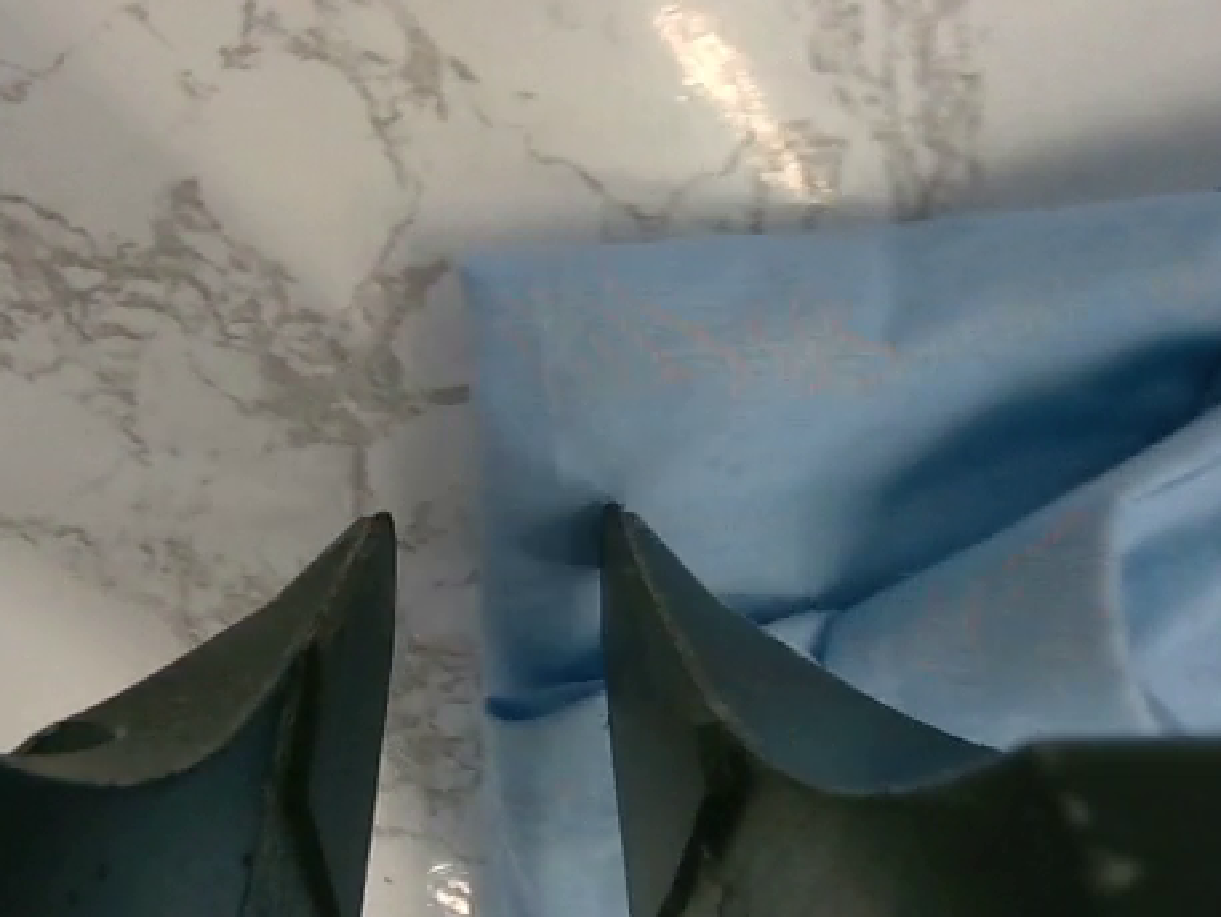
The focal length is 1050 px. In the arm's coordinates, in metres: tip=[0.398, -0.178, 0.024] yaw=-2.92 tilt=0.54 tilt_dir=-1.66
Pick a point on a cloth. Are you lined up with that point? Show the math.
Cloth: pixel (961, 451)
Spot straight below the gripper: (493, 539)
Error right in the picture ≈ 0.068 m
Error up in the picture ≈ 0.010 m
Picture right, in the arm's axes = (cos(yaw), sin(yaw)) = (cos(-2.92), sin(-2.92)) = (-0.976, -0.220)
Picture up, in the arm's axes = (-sin(yaw), cos(yaw)) = (0.220, -0.976)
Move = error right × picture right + error up × picture up = 0.068 × (-0.976, -0.220) + 0.010 × (0.220, -0.976) = (-0.064, -0.025) m
Goal = tip + move = (0.398, -0.178) + (-0.064, -0.025) = (0.334, -0.203) m
Distance to move = √((-0.064)² + (-0.025)²) = 0.069 m
Lined up (within 0.02 m)? 0.069 ≥ 0.02, so no
